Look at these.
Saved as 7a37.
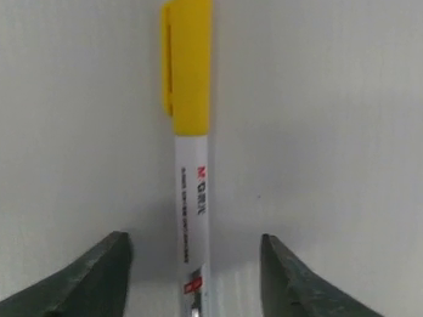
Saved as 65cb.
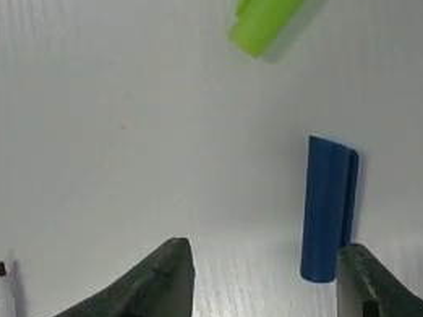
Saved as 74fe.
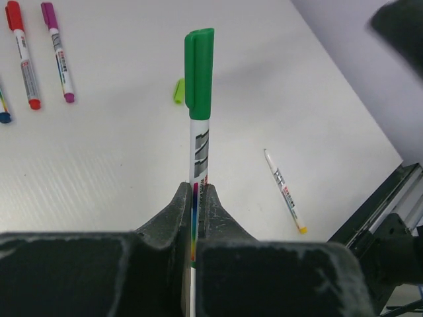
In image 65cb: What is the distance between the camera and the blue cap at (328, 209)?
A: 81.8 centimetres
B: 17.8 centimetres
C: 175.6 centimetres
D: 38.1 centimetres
B
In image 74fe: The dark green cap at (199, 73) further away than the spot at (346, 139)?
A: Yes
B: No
B
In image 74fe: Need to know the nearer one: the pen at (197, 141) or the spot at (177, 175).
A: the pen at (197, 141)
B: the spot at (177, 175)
A
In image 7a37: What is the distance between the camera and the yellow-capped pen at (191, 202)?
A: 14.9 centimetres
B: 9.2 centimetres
A
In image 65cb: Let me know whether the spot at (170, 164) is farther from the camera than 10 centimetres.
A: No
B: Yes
B
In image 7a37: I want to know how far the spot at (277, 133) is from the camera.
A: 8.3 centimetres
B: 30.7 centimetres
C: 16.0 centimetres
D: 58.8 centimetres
C
